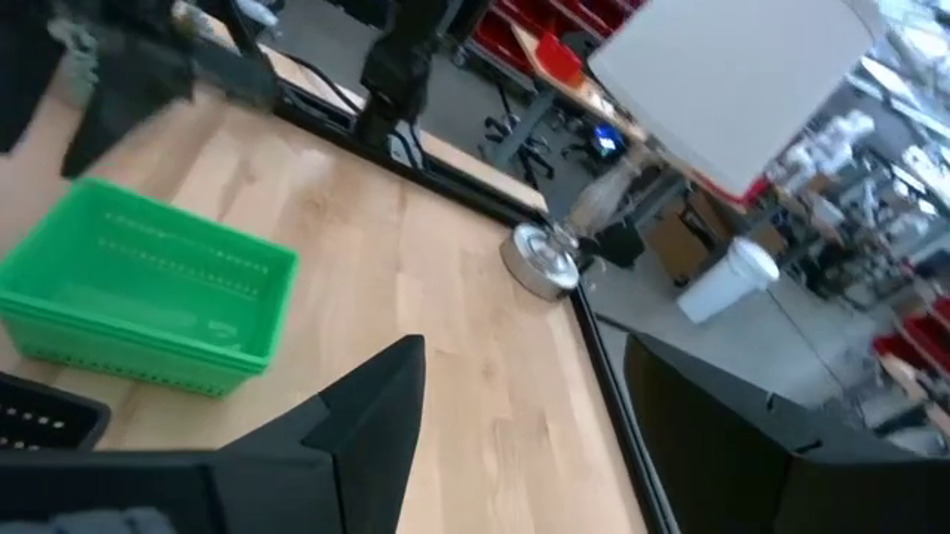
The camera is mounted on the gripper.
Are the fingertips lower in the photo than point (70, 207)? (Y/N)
Y
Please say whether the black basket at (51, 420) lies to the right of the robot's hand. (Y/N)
N
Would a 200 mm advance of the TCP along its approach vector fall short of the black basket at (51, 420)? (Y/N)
N
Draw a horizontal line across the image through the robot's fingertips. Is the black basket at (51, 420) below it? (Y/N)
Y
